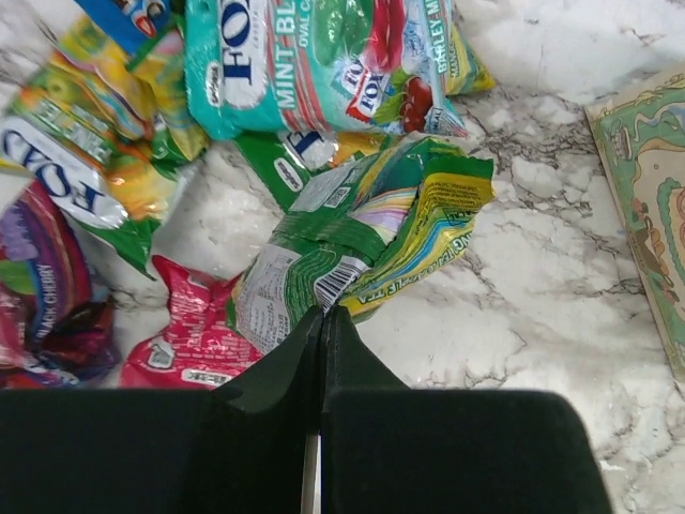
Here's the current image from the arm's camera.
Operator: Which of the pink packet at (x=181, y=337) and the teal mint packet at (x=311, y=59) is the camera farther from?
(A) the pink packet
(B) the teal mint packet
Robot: (A)
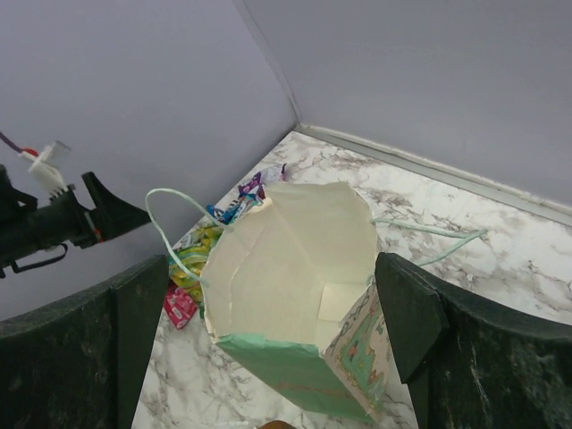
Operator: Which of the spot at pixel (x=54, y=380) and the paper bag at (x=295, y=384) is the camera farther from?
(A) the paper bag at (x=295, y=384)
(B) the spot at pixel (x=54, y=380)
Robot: (A)
